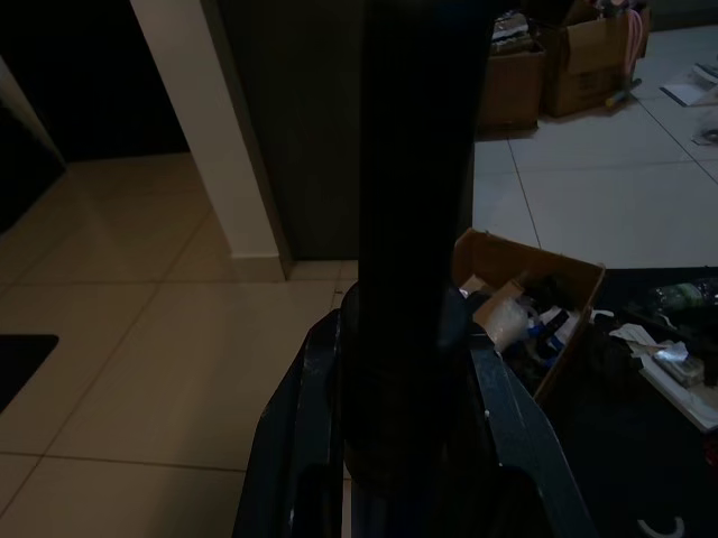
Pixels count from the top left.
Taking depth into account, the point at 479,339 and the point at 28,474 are forty-five inches apart.
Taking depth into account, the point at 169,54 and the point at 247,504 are forty inches apart.
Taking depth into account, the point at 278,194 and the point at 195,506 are twenty-eight inches apart.
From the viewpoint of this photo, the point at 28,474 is thirty-five inches away.
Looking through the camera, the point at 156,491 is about thirty-three inches away.
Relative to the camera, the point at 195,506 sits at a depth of thirty-two inches.
